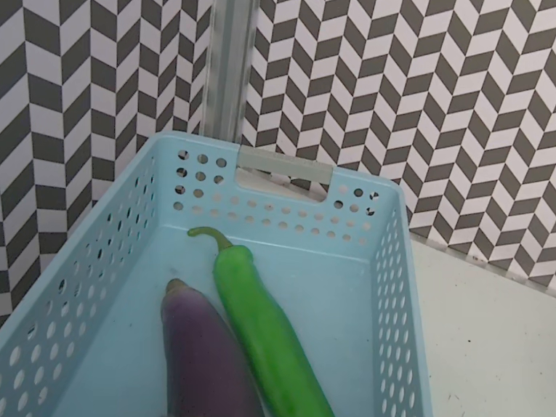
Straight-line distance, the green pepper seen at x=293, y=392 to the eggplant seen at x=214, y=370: 52mm.
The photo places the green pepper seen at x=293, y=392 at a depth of 341mm.
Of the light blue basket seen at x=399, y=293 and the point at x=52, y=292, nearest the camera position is the point at x=52, y=292.
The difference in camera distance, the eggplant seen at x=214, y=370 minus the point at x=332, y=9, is -141mm.
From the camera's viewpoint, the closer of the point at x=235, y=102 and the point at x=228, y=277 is the point at x=228, y=277.
